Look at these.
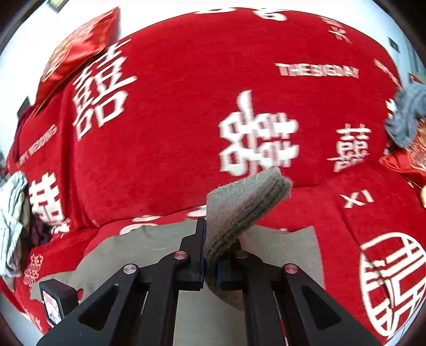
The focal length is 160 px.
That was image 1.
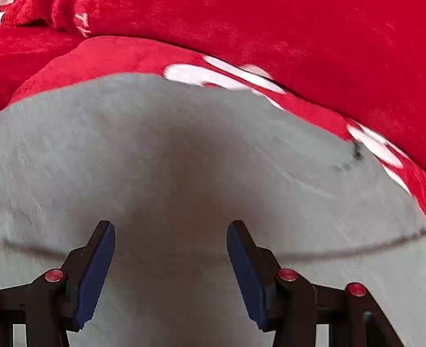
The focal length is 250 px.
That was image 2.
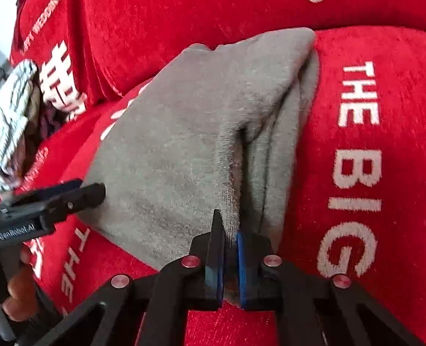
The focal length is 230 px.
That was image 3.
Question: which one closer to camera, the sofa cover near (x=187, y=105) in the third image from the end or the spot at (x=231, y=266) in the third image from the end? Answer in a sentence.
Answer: Between the sofa cover near (x=187, y=105) in the third image from the end and the spot at (x=231, y=266) in the third image from the end, the lens is nearest to the spot at (x=231, y=266) in the third image from the end.

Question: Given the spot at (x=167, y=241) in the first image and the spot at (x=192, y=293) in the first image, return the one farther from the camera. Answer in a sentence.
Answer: From the camera's viewpoint, the farther of the spot at (x=167, y=241) in the first image and the spot at (x=192, y=293) in the first image is the spot at (x=167, y=241) in the first image.

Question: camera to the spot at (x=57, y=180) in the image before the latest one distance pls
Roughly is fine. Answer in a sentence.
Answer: Relative to the camera, the spot at (x=57, y=180) in the image before the latest one sits at a depth of 15cm.

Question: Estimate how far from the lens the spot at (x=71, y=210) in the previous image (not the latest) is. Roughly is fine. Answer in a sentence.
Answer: From where the picture was taken, the spot at (x=71, y=210) in the previous image (not the latest) is about 15cm away.

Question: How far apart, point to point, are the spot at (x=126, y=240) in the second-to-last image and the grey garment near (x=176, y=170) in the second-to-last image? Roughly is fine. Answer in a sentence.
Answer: A string stretched from the spot at (x=126, y=240) in the second-to-last image to the grey garment near (x=176, y=170) in the second-to-last image would measure 6cm.

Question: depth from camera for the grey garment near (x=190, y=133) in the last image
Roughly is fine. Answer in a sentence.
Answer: The camera sees the grey garment near (x=190, y=133) in the last image at a depth of 17cm.

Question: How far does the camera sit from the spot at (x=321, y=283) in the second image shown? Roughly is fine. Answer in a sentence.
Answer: The spot at (x=321, y=283) in the second image shown appears at a camera distance of 17cm.

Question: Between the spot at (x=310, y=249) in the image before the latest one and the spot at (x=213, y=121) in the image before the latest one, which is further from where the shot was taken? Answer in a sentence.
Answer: Out of the spot at (x=213, y=121) in the image before the latest one and the spot at (x=310, y=249) in the image before the latest one, the one further from the camera is the spot at (x=213, y=121) in the image before the latest one.

